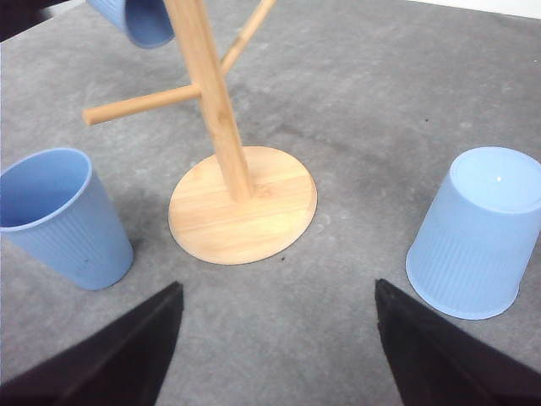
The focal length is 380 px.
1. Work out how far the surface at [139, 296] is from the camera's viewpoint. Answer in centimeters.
Looks like 33.5 cm.
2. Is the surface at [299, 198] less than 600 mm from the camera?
Yep.
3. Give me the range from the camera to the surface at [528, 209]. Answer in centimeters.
Around 21.8 cm.
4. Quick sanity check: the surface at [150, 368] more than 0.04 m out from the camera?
Yep.
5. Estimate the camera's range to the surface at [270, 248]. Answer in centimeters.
It's roughly 34.2 cm from the lens.
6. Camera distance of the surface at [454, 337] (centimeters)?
8.8 cm or so.
